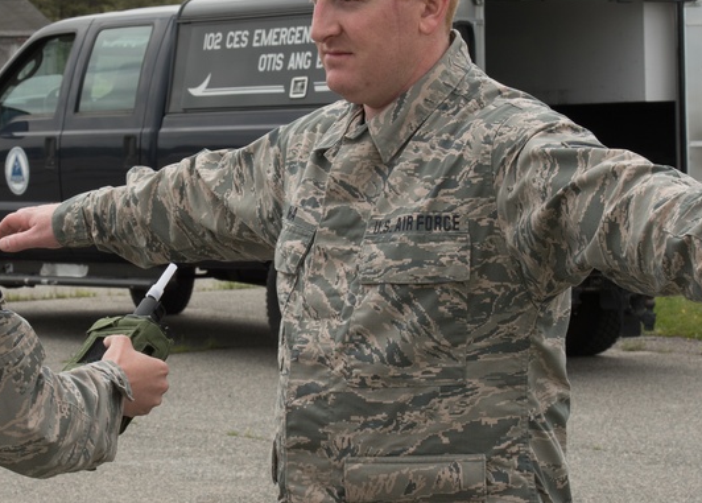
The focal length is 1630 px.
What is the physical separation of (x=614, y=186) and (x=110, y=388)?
871mm

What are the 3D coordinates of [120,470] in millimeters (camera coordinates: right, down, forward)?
(-1058, 1007, 7439)

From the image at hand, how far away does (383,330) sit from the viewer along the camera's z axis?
273 cm

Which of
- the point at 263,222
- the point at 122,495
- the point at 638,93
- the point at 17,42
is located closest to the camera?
the point at 263,222

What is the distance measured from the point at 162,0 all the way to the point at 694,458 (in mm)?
71593

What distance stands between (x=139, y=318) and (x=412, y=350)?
502 millimetres

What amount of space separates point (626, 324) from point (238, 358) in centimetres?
252

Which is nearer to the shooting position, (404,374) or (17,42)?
(404,374)

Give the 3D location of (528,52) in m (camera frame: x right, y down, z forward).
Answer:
(1.19, -1.34, 11.11)

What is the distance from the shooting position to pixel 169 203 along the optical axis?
3265 millimetres

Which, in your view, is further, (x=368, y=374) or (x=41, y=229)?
(x=41, y=229)

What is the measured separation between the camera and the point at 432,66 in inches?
113

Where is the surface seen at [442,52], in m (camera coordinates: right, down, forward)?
(0.16, -0.35, 2.88)

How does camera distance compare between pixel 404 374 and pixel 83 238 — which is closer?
pixel 404 374

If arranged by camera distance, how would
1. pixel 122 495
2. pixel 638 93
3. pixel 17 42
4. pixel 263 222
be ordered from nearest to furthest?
pixel 263 222
pixel 122 495
pixel 638 93
pixel 17 42

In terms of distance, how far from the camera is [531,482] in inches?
107

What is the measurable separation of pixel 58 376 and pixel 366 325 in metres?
0.52

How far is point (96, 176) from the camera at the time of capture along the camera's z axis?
10738mm

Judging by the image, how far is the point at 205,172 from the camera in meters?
3.25

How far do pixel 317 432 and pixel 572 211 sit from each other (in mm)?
600

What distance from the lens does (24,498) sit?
6.95 m

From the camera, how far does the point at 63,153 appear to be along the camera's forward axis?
35.9ft

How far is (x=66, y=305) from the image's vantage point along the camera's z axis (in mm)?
13392
